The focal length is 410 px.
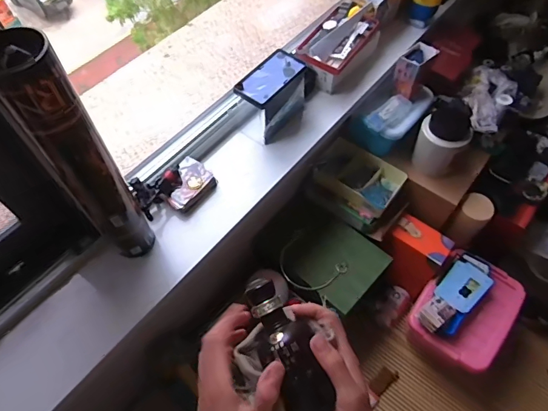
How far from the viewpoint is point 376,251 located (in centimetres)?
96.8

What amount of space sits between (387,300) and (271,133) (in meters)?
0.532

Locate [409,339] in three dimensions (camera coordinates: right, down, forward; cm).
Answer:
(35.2, 34.9, 107.6)

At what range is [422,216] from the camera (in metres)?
1.018

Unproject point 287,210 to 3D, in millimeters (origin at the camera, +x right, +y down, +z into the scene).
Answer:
(31, 11, 982)

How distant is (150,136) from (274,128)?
250mm

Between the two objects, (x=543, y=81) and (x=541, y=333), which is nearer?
(x=541, y=333)

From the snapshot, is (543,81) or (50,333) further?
(543,81)

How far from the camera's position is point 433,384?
40.44 inches

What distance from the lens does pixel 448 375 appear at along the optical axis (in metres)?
1.040

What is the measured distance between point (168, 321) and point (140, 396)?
0.183 metres

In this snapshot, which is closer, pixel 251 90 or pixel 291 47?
pixel 251 90

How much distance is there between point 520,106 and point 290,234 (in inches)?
26.91

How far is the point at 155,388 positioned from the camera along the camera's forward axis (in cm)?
96.3

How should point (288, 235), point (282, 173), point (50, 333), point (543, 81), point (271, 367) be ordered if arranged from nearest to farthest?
1. point (271, 367)
2. point (50, 333)
3. point (282, 173)
4. point (288, 235)
5. point (543, 81)

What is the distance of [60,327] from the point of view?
2.204 ft

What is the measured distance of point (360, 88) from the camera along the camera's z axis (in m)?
0.908

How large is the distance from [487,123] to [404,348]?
0.585m

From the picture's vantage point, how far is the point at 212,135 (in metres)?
0.788

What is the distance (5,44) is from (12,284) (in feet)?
1.480

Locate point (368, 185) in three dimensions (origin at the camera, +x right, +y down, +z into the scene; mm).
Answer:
(228, -49, 1001)

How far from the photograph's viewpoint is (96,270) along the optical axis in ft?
2.251

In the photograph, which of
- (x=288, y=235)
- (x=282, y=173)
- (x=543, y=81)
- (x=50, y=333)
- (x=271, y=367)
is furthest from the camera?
(x=543, y=81)
